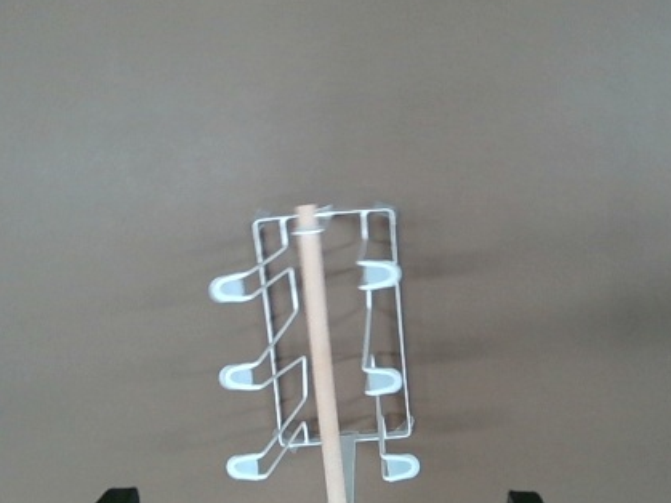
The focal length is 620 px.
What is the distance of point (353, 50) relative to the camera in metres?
0.58

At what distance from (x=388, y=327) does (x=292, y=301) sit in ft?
0.32

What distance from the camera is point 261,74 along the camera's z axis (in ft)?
1.93

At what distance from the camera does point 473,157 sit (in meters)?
0.59

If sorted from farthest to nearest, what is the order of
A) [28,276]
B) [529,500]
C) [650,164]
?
[28,276] → [650,164] → [529,500]

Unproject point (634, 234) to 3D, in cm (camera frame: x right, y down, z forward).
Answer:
(28.9, -1.6, 58.5)

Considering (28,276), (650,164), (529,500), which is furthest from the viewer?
(28,276)

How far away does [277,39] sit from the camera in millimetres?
584

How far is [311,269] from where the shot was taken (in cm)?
42.4

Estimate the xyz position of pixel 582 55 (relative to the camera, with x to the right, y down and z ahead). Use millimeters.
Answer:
(227, -180, 571)

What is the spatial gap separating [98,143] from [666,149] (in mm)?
536

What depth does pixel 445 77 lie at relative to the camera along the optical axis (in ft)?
1.90

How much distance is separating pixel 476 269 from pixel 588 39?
234 mm

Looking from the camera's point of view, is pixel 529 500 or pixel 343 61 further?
pixel 343 61

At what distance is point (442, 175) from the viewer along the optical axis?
58.9cm

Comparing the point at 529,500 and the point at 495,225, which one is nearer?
the point at 529,500

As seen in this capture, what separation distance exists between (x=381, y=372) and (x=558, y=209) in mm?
260

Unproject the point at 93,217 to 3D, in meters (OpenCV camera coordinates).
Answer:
(-0.232, -0.032, 0.610)

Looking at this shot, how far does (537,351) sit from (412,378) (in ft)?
0.42

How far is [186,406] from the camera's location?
62.7 centimetres

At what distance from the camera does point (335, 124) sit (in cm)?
58.9

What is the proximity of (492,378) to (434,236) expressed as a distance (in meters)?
0.15

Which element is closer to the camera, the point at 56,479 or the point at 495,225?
the point at 495,225
